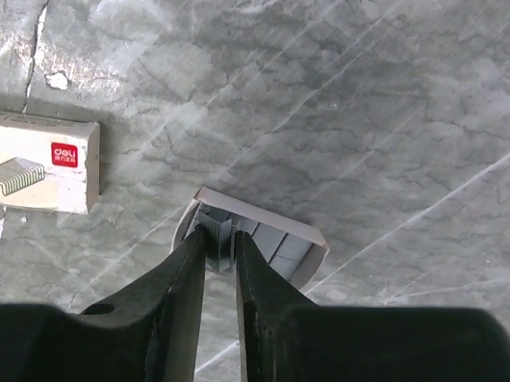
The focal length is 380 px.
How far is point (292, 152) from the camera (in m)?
0.146
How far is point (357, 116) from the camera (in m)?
0.140
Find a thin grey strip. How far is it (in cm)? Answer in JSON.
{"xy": [217, 226], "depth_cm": 14.7}
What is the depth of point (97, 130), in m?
0.133
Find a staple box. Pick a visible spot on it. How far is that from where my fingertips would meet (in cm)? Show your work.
Where the fingertips would meet: pixel (219, 237), depth ≈ 14.9 cm
Staple box: pixel (10, 168), depth ≈ 12.5 cm
Ahead = object depth − fingertip depth = 12.5 − 14.9 = -2.4 cm
Right of the fingertips ≈ -6.9 cm
Down from the fingertips ≈ -2.6 cm
Distance = √(ahead² + right² + down²) = √((-2.4)² + (-6.9)² + (-2.6)²) = 7.8 cm
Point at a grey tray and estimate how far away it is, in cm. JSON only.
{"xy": [276, 241], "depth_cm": 16.0}
